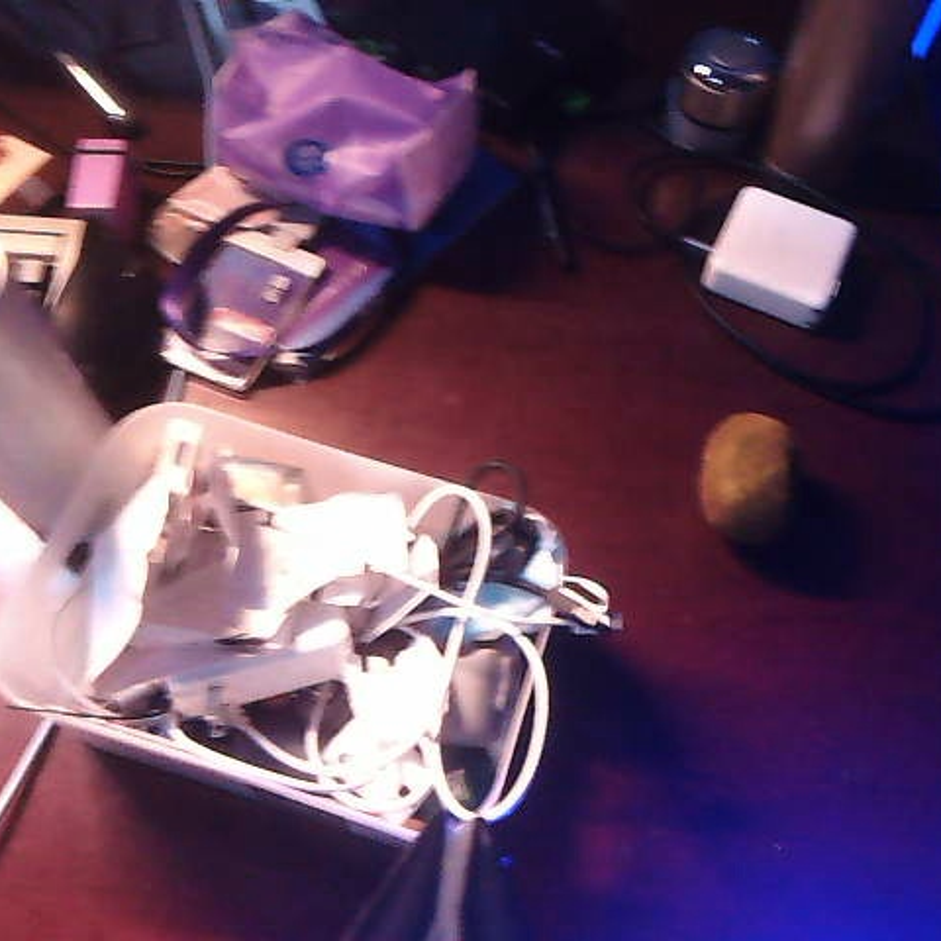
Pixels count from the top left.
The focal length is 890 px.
required lateral move for the kiwi near <747, 477> = right
the box near <46, 589> lateral side vs the fingertips = left
fingertip plane to the kiwi near <747, 477> (m) = 0.344
remaining gripper advance to the box near <46, 589> (m) = 0.256
